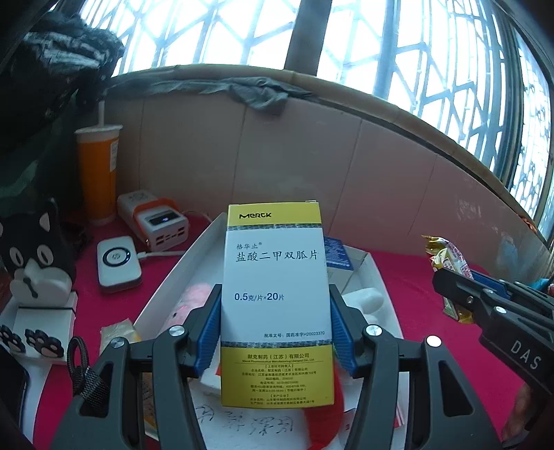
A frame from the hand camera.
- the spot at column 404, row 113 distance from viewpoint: 32.4 cm
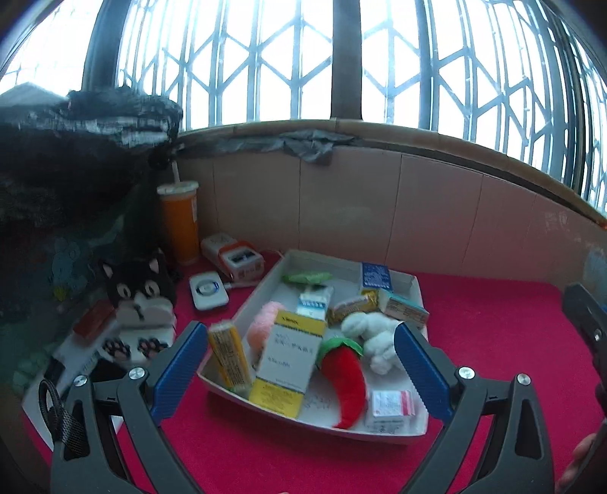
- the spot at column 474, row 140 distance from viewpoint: 50.2 cm
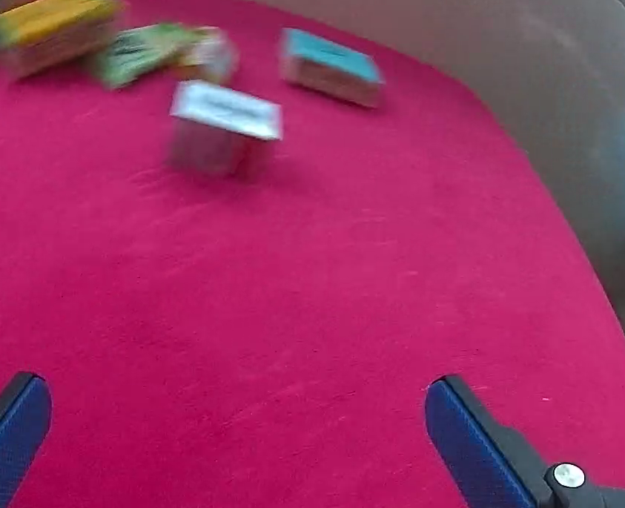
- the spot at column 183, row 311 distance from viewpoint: 17.6 cm
